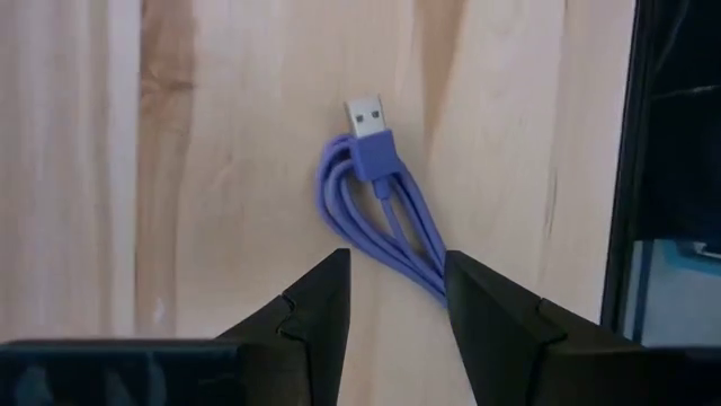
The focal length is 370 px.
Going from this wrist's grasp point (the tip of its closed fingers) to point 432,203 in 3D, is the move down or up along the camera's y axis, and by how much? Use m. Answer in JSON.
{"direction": "up", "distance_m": 0.020}

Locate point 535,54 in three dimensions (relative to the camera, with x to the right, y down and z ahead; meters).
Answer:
(0.080, -0.070, 0.168)

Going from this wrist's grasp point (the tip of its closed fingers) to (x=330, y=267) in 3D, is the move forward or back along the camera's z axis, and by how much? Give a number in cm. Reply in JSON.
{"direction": "back", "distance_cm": 1.9}

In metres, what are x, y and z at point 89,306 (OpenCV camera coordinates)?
(-0.086, 0.031, 0.113)

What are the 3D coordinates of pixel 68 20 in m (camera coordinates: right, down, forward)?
(-0.084, -0.053, 0.102)

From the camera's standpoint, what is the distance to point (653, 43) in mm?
194

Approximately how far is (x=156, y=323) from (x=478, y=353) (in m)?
0.103

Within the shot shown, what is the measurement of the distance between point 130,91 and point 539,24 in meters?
0.170

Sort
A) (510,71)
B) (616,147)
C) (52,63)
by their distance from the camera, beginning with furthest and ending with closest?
(616,147)
(510,71)
(52,63)

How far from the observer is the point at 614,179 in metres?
0.201

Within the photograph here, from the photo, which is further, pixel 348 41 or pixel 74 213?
pixel 348 41

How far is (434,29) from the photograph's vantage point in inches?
5.78

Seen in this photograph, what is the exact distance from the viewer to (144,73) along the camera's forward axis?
0.111m

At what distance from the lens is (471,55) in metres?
0.155

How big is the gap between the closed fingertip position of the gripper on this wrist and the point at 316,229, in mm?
41

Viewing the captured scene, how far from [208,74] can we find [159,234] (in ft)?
0.178

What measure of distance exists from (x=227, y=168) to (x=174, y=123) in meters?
0.021

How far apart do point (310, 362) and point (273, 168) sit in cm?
8.3

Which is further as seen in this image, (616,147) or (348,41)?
(616,147)

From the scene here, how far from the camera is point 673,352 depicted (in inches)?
1.40

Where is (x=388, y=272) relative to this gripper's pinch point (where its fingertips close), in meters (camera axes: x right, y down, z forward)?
(0.000, 0.008, 0.043)

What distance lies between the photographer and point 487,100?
0.161 m

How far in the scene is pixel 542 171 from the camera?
17.9cm

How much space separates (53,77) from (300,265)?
94mm

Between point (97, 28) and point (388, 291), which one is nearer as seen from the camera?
point (97, 28)

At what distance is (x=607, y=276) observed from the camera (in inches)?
8.03

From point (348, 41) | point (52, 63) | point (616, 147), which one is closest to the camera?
point (52, 63)
